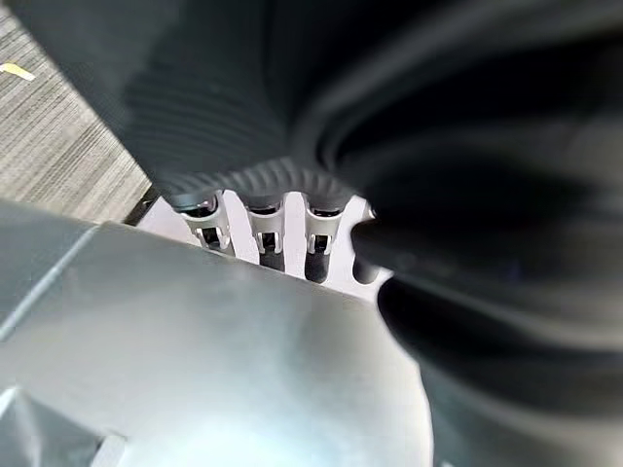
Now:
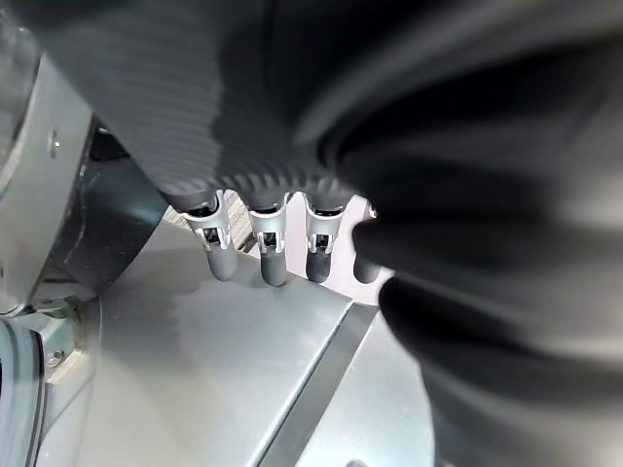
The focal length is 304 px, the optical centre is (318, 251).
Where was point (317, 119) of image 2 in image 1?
on the gripper
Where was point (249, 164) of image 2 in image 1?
on the gripper
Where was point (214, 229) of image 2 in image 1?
on the gripper
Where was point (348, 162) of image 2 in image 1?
on the gripper
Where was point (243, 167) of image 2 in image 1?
on the gripper
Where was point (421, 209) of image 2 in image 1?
on the gripper
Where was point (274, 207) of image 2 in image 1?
on the gripper
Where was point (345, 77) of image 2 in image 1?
on the gripper
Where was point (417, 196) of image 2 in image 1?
on the gripper
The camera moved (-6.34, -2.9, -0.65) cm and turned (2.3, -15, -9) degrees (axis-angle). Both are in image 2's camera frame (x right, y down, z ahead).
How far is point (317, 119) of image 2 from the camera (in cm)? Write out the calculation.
Same point in image 1: it moves with the camera, so can't triangulate
Depth ≈ 6.5 cm
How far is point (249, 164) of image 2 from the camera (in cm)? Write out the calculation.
Same point in image 1: it moves with the camera, so can't triangulate
Depth ≈ 8.8 cm
